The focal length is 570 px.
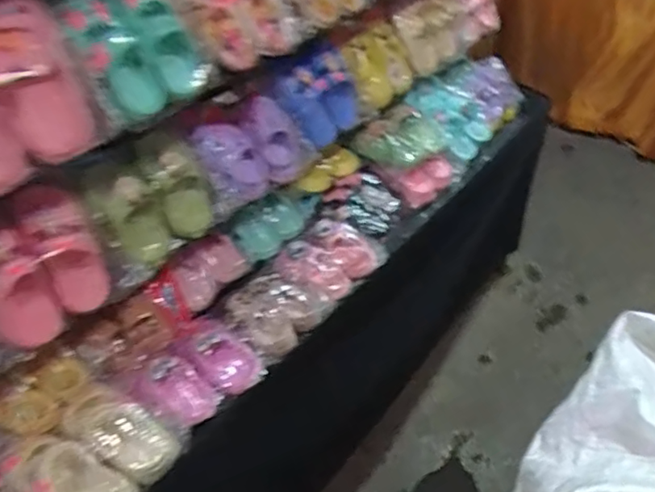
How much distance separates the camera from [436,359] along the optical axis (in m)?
1.68

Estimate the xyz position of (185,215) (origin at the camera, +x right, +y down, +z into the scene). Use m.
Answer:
(-0.227, -0.050, 0.951)

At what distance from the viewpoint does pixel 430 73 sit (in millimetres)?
1334

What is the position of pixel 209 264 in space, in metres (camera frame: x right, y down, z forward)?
(-0.214, 0.034, 1.080)

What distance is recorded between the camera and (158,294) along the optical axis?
39.86 inches

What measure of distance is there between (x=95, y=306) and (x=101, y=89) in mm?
324

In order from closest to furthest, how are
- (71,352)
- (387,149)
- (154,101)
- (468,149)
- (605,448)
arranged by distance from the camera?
(605,448) → (154,101) → (71,352) → (387,149) → (468,149)

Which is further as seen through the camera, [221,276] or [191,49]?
[221,276]

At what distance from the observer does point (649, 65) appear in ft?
7.43

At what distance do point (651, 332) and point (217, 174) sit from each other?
0.70 metres

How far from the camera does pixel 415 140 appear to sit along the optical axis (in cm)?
125.0

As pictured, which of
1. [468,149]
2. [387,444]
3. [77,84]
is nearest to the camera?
[77,84]

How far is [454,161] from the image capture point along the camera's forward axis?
1.31m

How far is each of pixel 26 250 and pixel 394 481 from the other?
3.668 ft

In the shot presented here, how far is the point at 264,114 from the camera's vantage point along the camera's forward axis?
1025 mm

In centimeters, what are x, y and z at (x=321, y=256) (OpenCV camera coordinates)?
(-0.9, 2.0, 109.5)

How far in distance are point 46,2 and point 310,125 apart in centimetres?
52.3

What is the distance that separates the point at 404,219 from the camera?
4.032ft

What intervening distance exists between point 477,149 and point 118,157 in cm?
82.4

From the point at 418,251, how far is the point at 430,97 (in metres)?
0.43

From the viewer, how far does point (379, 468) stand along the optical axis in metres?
1.54

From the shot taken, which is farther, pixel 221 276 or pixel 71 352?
pixel 221 276

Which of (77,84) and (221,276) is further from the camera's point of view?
(221,276)
